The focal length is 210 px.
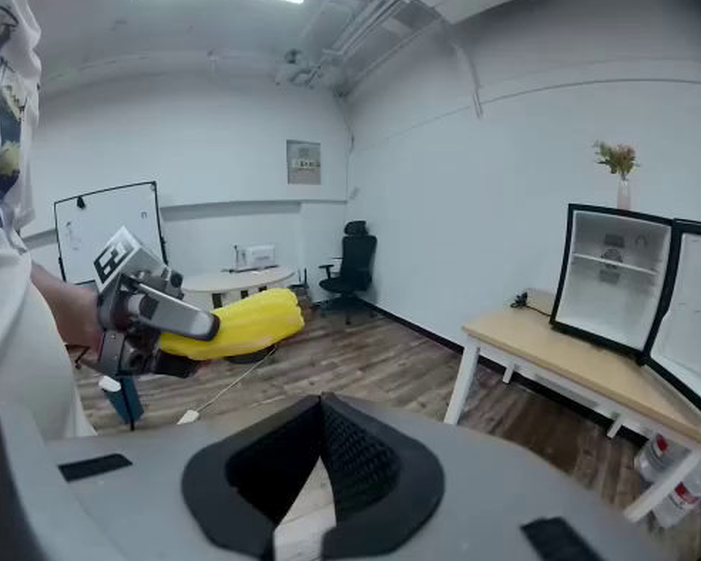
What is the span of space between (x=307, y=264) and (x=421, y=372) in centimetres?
183.6

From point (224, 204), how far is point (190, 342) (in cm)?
245.5

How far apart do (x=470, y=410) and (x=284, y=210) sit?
265.9 cm

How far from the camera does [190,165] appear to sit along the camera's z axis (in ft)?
5.814

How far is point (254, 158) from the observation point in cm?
213.5

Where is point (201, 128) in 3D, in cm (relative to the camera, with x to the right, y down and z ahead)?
(-155.7, -168.2, 173.0)

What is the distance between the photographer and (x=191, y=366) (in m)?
0.202

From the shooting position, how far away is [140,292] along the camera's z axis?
0.152 metres

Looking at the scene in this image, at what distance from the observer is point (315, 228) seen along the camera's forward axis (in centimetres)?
267.0

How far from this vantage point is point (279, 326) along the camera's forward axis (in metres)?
0.188

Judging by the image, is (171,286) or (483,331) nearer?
(171,286)

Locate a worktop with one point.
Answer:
(577, 366)

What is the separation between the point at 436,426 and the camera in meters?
0.072

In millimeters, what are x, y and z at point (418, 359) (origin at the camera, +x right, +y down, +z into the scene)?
(598, 681, 1798)

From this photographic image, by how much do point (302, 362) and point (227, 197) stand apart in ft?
6.316

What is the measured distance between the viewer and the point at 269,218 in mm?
2407

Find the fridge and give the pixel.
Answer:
[646,301]

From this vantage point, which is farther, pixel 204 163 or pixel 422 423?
pixel 204 163

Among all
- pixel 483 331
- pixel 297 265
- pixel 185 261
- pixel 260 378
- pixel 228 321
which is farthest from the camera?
pixel 297 265
